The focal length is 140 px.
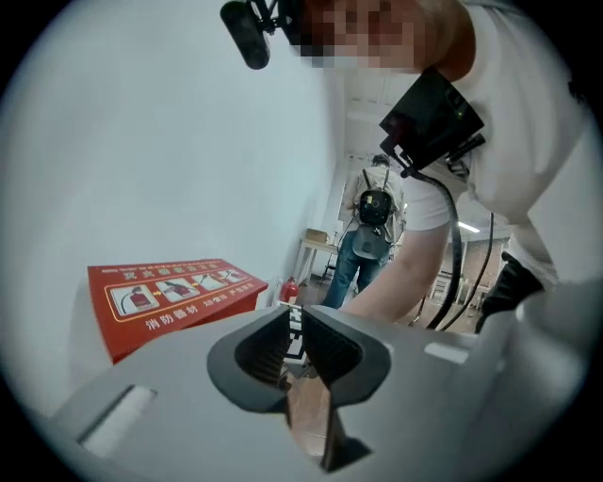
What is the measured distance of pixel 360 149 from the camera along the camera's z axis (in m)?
2.27

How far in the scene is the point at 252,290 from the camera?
29.4 centimetres

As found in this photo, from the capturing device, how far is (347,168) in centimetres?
238.0

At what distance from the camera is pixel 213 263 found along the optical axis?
34.3cm

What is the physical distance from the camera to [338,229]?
62.27 inches

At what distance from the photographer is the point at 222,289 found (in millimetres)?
245

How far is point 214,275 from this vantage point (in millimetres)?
284
